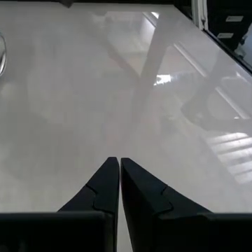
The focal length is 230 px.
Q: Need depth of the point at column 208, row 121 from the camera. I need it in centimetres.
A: around 28.5 cm
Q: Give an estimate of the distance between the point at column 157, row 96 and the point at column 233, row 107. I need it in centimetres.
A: around 10.3 cm
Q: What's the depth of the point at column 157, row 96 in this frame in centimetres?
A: around 29.4 cm
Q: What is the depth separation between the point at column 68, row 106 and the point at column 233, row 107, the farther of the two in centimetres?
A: around 6.5 cm
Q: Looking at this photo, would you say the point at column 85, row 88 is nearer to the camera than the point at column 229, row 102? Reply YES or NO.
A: YES
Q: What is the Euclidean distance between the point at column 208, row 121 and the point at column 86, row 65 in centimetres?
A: around 17.1 cm
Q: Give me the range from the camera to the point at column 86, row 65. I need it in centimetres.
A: around 30.6 cm
